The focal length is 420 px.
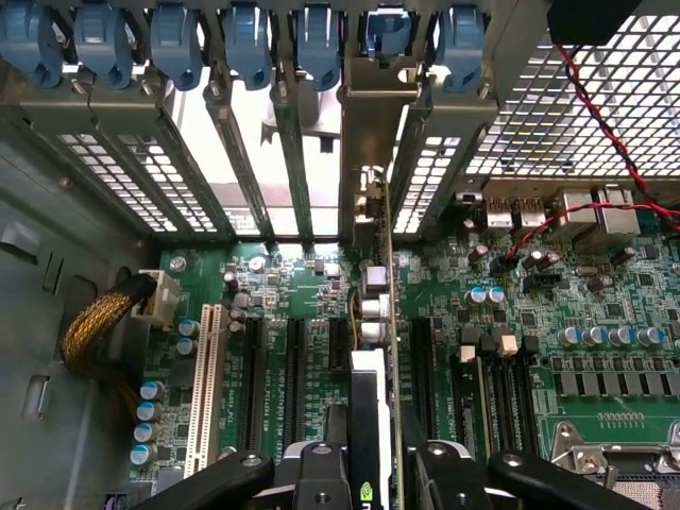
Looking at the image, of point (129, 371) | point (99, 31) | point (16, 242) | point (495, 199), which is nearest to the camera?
point (99, 31)

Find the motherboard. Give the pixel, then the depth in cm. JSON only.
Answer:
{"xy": [594, 308], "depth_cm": 21.7}

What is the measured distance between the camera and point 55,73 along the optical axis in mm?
120

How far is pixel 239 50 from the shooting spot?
11.5 cm

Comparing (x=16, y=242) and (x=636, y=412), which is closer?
(x=16, y=242)

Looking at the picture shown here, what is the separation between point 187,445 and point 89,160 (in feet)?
0.427

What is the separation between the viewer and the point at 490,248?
22.5 centimetres

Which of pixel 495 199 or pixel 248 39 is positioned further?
pixel 495 199

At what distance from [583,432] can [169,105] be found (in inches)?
8.80

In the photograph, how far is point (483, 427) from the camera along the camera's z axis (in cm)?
19.4

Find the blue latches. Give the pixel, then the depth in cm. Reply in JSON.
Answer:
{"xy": [244, 44], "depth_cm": 11.4}

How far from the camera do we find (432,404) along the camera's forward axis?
198 mm

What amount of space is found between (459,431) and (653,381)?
0.099 metres

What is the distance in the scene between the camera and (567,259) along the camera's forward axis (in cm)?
22.6

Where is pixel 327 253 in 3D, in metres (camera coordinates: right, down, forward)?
(-0.006, -0.003, 0.226)

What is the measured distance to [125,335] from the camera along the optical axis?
194 millimetres

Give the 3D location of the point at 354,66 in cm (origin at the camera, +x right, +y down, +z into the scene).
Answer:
(0.4, -5.7, 12.3)

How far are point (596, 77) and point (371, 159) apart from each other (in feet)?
0.265

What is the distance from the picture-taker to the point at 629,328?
0.700 feet

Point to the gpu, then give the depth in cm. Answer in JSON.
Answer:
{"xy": [374, 320], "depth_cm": 14.1}
